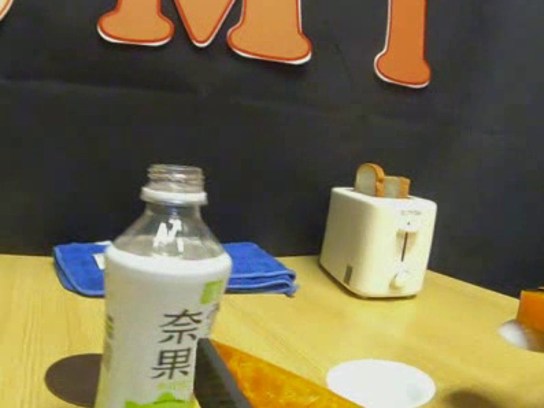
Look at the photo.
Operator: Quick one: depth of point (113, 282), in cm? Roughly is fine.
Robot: 19
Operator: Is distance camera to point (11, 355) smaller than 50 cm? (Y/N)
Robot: Y
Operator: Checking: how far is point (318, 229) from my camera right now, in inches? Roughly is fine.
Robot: 32
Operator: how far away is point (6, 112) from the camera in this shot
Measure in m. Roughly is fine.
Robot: 0.56
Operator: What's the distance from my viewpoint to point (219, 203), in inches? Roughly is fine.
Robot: 29
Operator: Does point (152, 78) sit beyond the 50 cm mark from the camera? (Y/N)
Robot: Y
